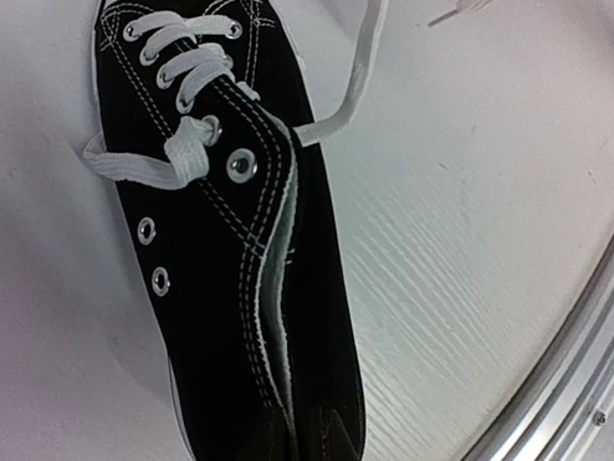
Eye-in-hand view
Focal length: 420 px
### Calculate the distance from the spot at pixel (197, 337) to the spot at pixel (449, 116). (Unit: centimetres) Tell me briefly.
approx 19 cm

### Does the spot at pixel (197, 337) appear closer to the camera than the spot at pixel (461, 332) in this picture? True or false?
True.

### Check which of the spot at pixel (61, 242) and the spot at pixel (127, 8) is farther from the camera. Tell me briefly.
The more distant is the spot at pixel (61, 242).

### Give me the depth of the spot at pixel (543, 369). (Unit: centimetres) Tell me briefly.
About 24 cm.

